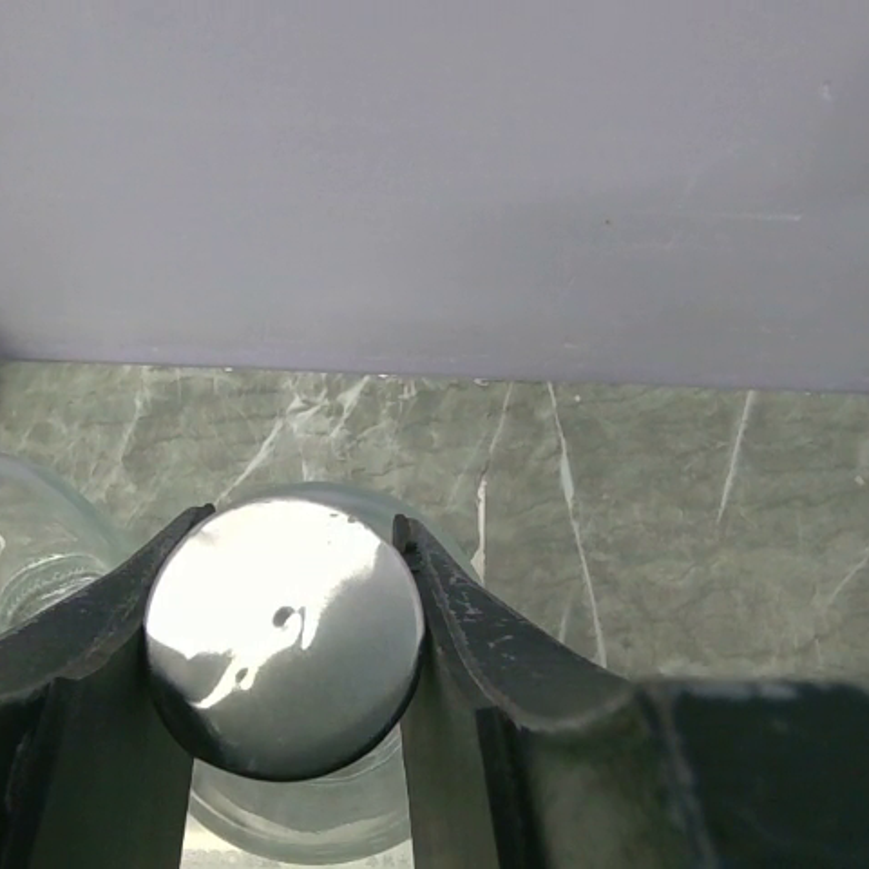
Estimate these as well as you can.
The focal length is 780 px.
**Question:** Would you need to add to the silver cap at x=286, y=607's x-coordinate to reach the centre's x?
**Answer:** yes

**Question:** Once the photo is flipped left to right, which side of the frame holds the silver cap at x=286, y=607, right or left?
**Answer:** right

